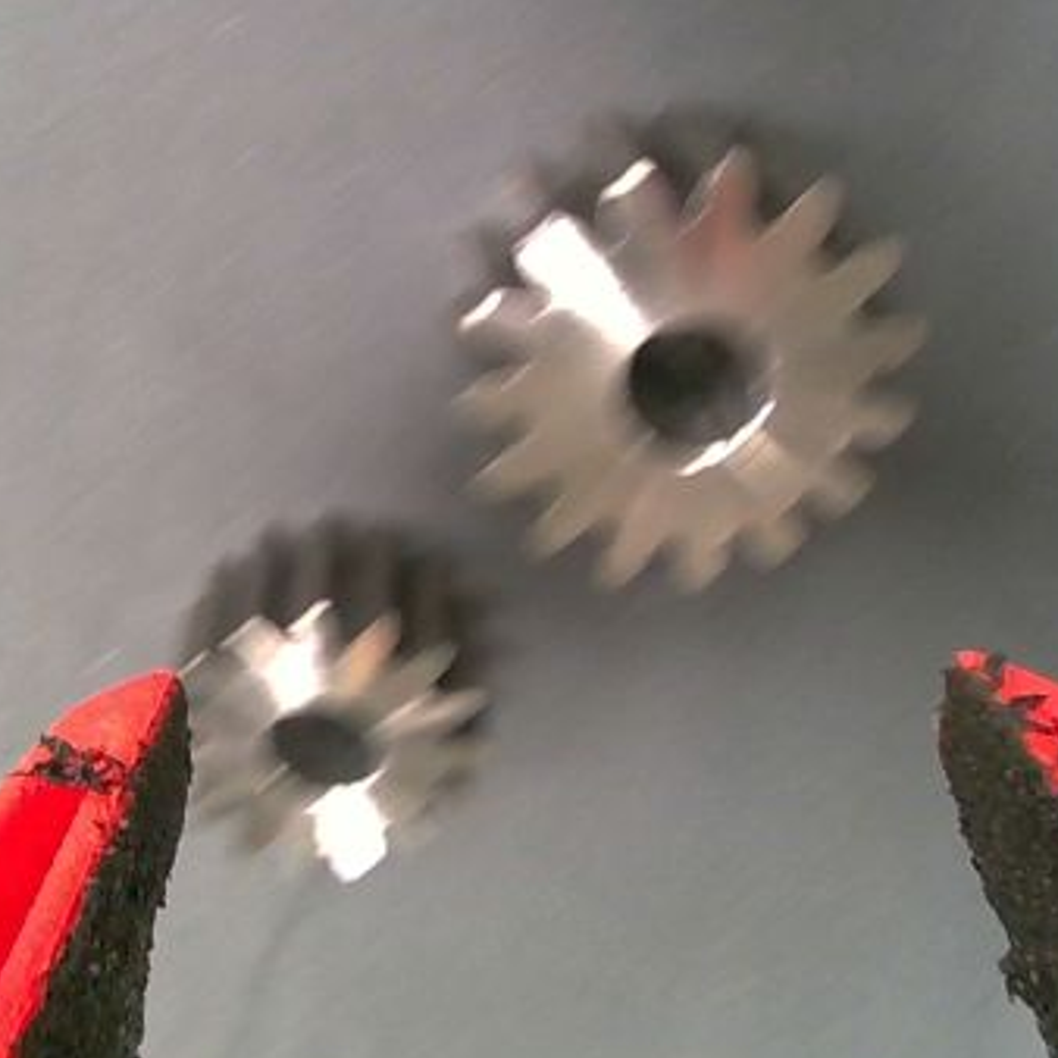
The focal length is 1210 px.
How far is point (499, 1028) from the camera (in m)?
0.216
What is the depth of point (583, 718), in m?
0.190
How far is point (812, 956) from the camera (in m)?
0.212
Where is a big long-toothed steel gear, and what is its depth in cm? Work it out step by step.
Pixel: (690, 355)
Endpoints: (489, 367), (893, 367)
Span in pixels = 893 - 489 = 404 px
Real span ~ 4.7 cm
Depth = focal length * real span / span in pixels = 1210 * 4.7 / 404 = 14.1 cm
